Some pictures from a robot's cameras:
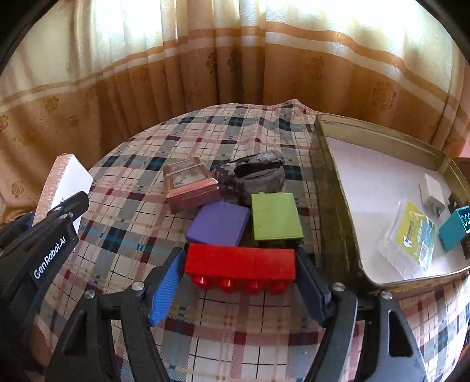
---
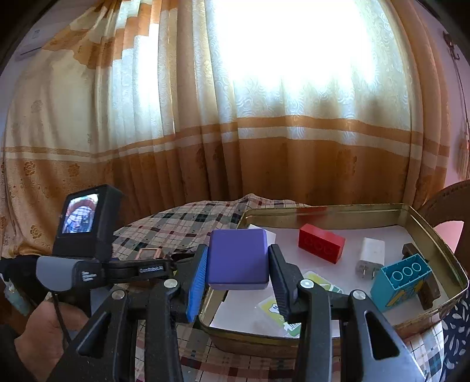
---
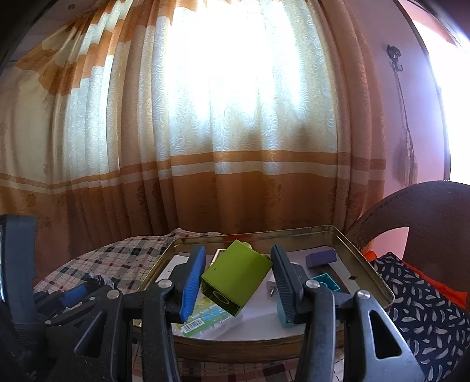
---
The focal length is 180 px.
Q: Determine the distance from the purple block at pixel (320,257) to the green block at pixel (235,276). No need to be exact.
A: 0.18 meters.
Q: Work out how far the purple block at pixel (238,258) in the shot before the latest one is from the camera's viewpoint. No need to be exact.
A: 0.11 meters.
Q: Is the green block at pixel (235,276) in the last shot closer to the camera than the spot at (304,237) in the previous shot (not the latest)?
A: Yes.
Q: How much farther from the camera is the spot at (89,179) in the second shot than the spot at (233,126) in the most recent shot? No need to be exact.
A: 0.36 meters.
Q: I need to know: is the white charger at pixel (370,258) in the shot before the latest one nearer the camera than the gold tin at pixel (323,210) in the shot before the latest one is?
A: Yes.
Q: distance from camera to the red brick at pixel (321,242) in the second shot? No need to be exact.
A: 0.21 meters.
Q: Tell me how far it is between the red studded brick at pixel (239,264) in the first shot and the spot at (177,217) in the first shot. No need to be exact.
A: 0.08 meters.
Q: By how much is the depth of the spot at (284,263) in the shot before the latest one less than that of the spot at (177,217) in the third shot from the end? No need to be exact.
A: 0.06 meters.
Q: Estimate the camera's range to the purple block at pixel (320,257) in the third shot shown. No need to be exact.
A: 0.22 meters.
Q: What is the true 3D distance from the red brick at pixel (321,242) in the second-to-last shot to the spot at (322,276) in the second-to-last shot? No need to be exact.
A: 0.04 meters.
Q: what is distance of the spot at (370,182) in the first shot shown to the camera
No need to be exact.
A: 0.16 meters.
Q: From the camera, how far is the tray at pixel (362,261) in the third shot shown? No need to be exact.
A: 0.19 meters.
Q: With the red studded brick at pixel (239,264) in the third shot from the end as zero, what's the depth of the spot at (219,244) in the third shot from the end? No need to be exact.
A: 0.02 meters.
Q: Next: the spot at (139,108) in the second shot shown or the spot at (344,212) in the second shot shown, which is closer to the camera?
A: The spot at (344,212) in the second shot shown.
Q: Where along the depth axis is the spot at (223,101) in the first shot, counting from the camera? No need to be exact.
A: 0.52 meters.
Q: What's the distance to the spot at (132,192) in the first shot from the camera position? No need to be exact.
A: 0.17 meters.
